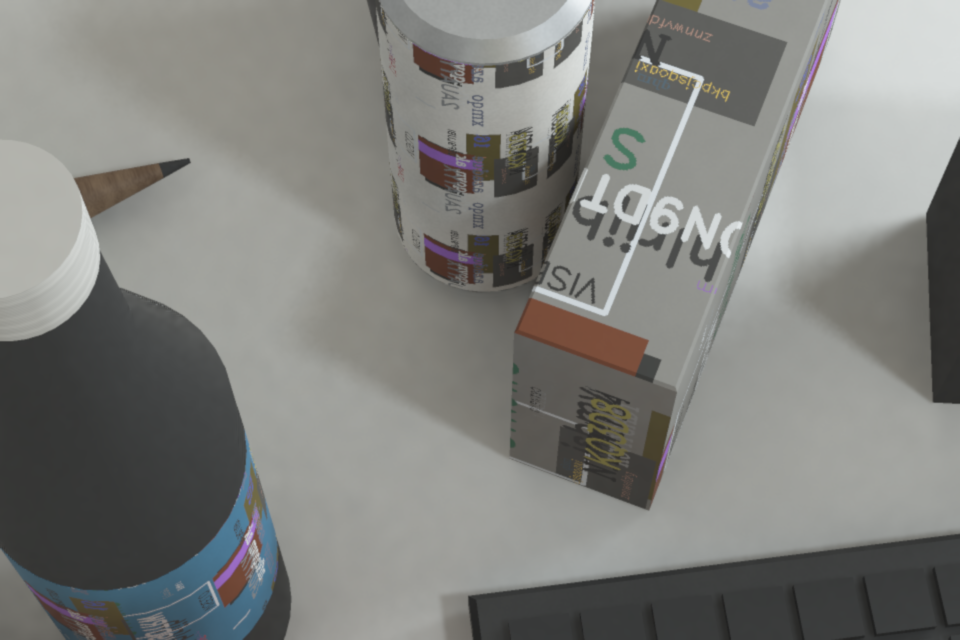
Prompt: Depth to the point at x=580, y=7, please. In mm, please. Answer in JSON.
Response: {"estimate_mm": 470}

Prompt: is the point at x=230, y=389 closer than 900 mm to the camera
Answer in JSON.
Response: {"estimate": true}

Prompt: The point at x=12, y=273 closer than 500 mm to the lens? Answer in JSON.
Response: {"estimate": true}

Prompt: What's the camera depth reading for the point at x=578, y=112 (mm)? Answer in JSON.
Response: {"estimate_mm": 516}

Prompt: Work out how far the point at x=524, y=190 is from the camera's viewpoint. In mm, please. Answer in JSON.
Response: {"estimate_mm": 527}

Prompt: please estimate depth for the point at x=537, y=460
In mm, please. Answer in JSON.
Response: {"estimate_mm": 555}

